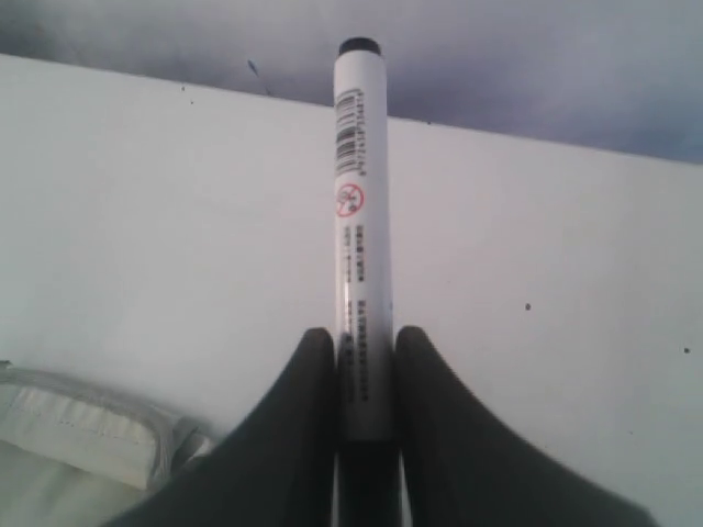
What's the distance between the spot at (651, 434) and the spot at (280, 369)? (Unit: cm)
It's about 19.7 centimetres.
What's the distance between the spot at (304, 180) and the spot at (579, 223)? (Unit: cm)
It's about 17.2 centimetres.
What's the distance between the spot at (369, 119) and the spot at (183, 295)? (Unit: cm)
It's about 24.5 centimetres.
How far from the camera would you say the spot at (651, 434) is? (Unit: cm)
The camera is 27.4 centimetres from the spot at (651, 434).
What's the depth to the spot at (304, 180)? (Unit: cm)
About 35.9 centimetres.
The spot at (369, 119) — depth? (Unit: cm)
It's roughly 12.7 centimetres from the lens.
